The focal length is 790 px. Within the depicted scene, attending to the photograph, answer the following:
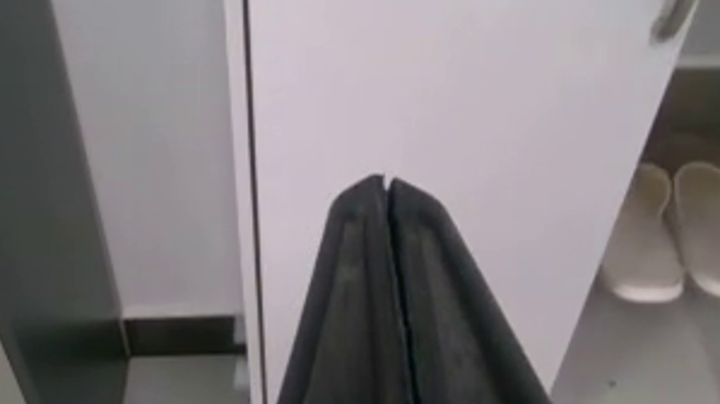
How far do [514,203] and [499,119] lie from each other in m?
0.063

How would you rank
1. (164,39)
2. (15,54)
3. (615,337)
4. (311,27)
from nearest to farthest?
1. (311,27)
2. (15,54)
3. (164,39)
4. (615,337)

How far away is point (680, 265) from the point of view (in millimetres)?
603

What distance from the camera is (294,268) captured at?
47.7 centimetres

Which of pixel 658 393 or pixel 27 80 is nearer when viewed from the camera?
pixel 27 80

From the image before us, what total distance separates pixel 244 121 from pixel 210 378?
0.538 metres

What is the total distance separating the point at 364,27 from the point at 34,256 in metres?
0.322

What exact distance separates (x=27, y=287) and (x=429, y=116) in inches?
12.19

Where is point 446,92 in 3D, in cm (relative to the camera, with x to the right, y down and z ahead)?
(4.2, -5.5, 40.8)

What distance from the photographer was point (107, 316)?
2.561 feet

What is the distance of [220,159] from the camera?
73.1 centimetres

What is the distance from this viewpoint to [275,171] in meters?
0.427

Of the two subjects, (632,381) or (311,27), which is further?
(632,381)

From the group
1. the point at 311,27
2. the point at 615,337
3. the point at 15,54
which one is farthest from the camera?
the point at 615,337

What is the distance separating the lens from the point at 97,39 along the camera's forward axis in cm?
64.3

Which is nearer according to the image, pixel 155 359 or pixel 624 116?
pixel 624 116

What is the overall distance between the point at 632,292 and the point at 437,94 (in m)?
0.261

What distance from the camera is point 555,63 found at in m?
0.404

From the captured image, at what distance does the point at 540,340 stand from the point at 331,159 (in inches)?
8.83

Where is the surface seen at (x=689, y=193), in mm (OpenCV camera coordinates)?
(259, -6, 649)

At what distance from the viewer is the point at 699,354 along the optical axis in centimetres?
78.3

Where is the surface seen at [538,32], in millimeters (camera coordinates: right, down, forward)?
(83, -81, 390)

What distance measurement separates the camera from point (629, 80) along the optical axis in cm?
41.7
